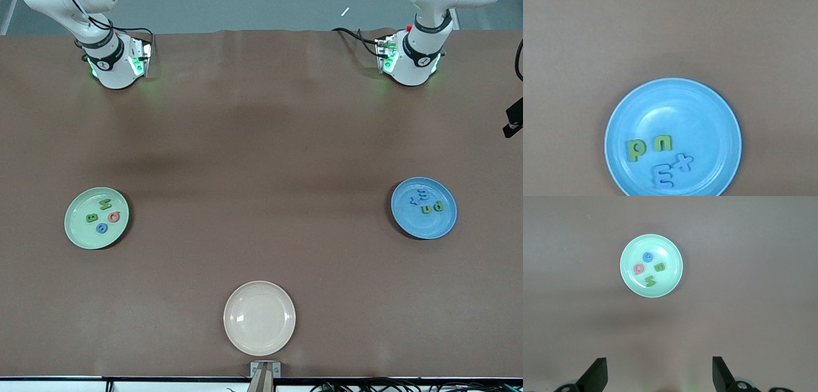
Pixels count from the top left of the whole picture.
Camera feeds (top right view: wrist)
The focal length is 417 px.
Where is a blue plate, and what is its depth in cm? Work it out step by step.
Location: (713, 123)
Edge pixels: (605, 145), (742, 145)
Size in pixels = 742 - 605 = 137 px
Physical size ≈ 20.2 cm
Distance = focal length · physical size / size in pixels = 417 · 20.2 / 137 = 61.5 cm
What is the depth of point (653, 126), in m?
0.63
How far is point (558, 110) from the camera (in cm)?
62.4
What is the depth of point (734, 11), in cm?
62.0
